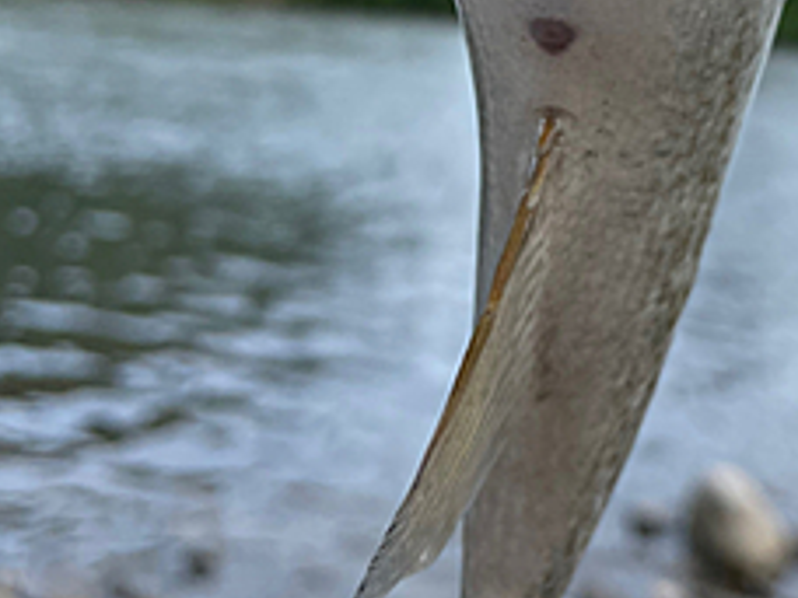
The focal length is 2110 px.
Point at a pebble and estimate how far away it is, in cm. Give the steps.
Position in the image: (736, 529)
Endpoints: (708, 473), (768, 585)
Span in the image = √((768 - 708)² + (585 - 473)²) = 127 px
True span ≈ 14.6 cm
Distance from the camera = focal length · true span / span in the image = 2110 · 14.6 / 127 = 242.6 cm
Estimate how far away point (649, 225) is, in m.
1.166
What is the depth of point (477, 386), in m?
1.112
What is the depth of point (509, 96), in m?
1.135
